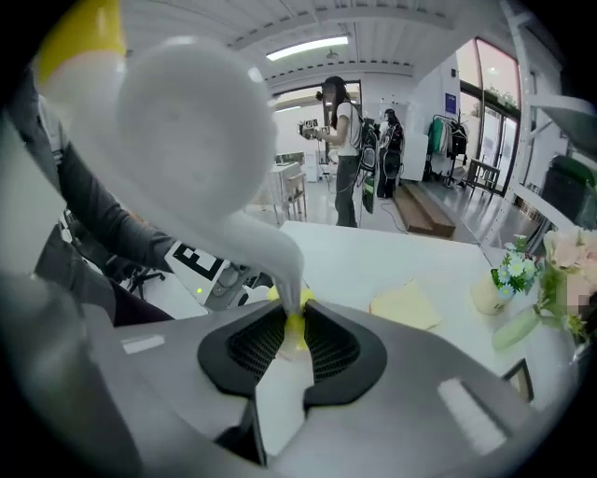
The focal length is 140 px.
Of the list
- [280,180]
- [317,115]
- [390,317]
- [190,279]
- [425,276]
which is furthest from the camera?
[317,115]

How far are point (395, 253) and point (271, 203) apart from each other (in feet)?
5.308

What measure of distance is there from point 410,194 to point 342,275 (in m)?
2.604

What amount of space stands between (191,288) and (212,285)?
24 millimetres

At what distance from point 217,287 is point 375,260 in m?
0.377

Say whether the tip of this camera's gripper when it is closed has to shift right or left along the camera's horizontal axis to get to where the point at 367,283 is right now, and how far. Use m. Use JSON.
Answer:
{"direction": "right", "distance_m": 0.172}

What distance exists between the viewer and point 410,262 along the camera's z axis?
1.083 ft

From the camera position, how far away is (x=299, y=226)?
541 millimetres

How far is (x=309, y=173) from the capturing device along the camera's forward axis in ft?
11.166

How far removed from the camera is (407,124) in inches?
73.52

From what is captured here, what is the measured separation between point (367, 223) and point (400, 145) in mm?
1496

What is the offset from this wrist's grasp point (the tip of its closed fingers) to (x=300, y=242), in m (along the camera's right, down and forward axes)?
(0.016, -0.027, 0.359)

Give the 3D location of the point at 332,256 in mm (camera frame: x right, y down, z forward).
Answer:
(99, 63, 395)

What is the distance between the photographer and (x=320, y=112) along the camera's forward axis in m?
2.854

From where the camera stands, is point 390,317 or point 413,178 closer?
point 390,317

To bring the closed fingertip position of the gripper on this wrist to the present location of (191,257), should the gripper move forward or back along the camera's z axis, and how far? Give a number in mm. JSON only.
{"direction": "forward", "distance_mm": 30}

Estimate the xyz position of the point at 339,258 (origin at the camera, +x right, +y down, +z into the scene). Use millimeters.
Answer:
(116, 67, 387)

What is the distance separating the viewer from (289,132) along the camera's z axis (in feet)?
10.706

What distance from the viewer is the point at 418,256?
13.45 inches

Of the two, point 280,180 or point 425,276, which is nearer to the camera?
point 425,276

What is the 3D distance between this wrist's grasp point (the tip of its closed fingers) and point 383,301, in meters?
0.230

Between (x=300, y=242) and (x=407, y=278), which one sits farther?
(x=300, y=242)

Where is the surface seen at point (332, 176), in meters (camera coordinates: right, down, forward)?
(0.895, -1.505, 3.463)

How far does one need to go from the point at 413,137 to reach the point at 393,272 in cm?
319.6

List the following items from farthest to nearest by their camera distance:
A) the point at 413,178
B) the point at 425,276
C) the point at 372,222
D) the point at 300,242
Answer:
the point at 413,178
the point at 372,222
the point at 300,242
the point at 425,276

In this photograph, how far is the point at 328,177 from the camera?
345.5 centimetres

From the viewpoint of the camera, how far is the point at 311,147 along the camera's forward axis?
336.5cm
